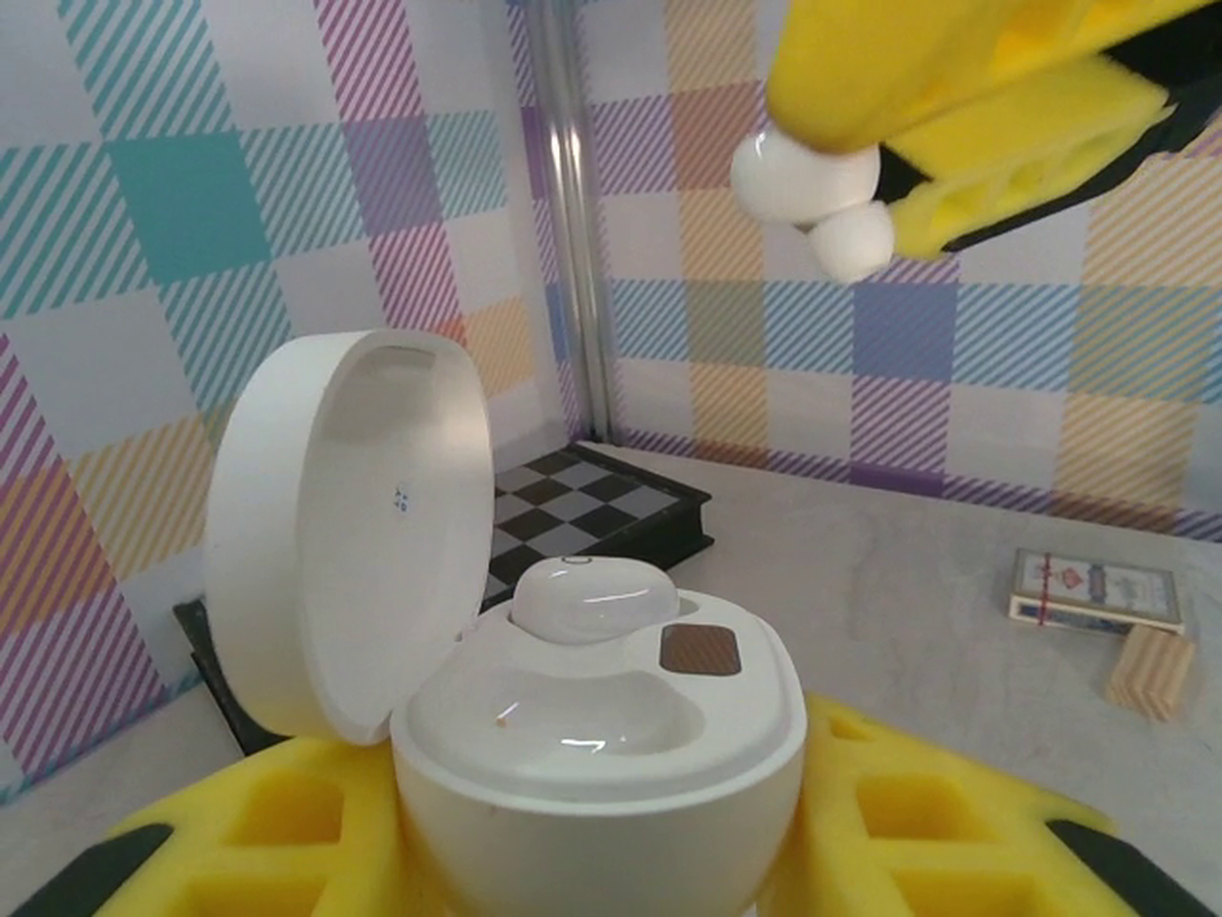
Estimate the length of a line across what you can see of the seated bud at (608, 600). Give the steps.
True size ≈ 1.9 cm
Endpoints: (512, 600), (678, 600)
Size in pixels = 678 - 512 = 166 px
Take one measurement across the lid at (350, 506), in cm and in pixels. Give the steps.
True size ≈ 3.6 cm
Endpoints: (325, 736), (370, 330)
Size in pixels = sqrt((370 - 325)^2 + (736 - 330)^2) = 408 px
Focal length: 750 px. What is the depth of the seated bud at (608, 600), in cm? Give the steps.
Distance = focal length * true size / size in pixels = 750 * 1.9 / 166 = 8.6 cm
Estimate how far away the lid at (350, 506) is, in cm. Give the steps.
Distance = focal length * true size / size in pixels = 750 * 3.6 / 408 = 6.6 cm
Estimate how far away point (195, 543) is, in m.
0.528
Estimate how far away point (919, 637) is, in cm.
46.9
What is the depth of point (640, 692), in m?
0.068
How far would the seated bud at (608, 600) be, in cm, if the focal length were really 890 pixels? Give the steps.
Distance = focal length * true size / size in pixels = 890 * 1.9 / 166 = 10.2 cm
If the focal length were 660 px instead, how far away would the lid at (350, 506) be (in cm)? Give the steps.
Distance = focal length * true size / size in pixels = 660 * 3.6 / 408 = 5.8 cm
